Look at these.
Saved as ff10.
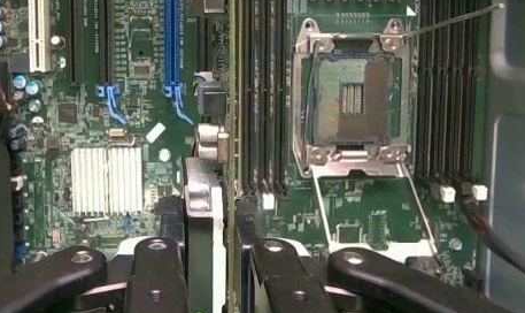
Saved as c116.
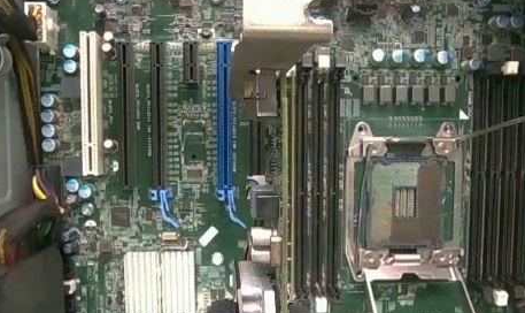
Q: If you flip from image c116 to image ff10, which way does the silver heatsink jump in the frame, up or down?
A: up
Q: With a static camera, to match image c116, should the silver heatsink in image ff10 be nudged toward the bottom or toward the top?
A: toward the bottom
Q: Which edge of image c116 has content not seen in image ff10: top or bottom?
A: top
